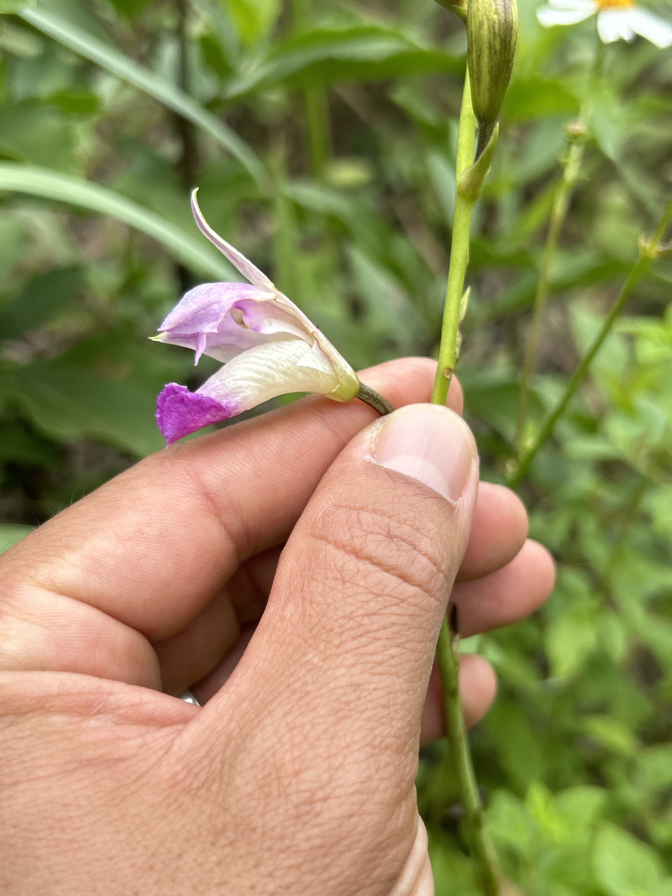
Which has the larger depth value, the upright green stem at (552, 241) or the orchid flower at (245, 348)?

upright green stem

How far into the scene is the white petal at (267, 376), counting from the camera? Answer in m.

0.150

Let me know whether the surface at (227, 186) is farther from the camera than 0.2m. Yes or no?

yes

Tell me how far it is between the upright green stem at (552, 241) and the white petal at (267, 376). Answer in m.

0.071

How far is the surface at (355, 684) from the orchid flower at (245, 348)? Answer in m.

0.058

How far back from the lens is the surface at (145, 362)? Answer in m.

0.229

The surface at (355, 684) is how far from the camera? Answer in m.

0.136

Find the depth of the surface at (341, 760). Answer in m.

0.133

